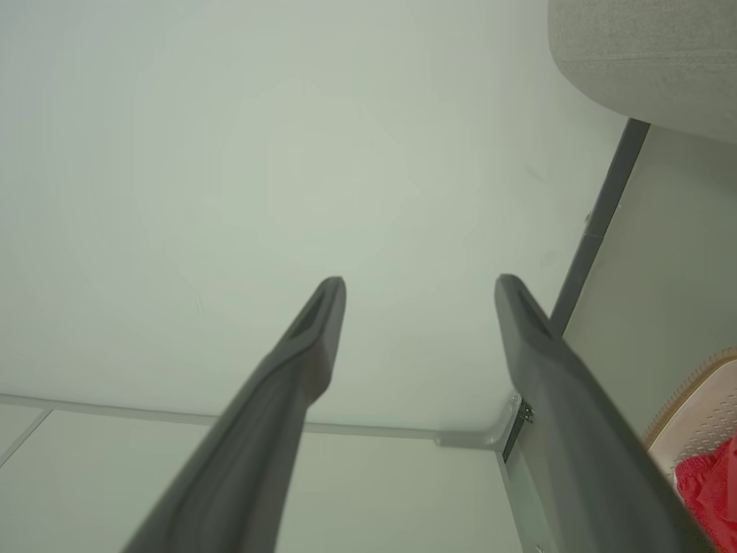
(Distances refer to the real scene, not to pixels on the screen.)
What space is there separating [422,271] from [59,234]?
787mm

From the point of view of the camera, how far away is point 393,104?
709 millimetres

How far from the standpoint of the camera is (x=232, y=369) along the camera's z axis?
3.336 feet

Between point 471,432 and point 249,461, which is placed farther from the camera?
point 471,432

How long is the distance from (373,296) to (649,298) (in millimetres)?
569

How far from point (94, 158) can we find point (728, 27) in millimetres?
923

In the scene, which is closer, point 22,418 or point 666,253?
point 666,253

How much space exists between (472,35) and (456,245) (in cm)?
38.7

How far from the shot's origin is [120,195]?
799mm

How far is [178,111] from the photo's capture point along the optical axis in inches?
28.32

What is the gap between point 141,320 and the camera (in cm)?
95.0

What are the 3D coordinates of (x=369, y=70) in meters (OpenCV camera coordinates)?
(0.004, -0.360, 0.684)

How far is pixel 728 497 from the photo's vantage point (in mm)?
335

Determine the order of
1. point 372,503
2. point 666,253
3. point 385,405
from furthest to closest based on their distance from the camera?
point 385,405 → point 372,503 → point 666,253

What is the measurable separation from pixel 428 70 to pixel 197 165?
467mm

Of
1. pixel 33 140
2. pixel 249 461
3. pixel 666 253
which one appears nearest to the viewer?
pixel 249 461

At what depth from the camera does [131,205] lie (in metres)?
0.810

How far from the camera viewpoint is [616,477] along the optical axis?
0.055 meters

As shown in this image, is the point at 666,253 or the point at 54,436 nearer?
the point at 666,253

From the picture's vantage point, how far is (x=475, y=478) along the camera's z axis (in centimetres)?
96.5

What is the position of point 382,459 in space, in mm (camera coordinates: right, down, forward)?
(40, 512, 1019)

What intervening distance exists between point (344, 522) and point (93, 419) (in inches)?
29.65

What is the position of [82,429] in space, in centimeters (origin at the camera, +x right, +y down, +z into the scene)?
(-76.8, 41.1, 102.1)
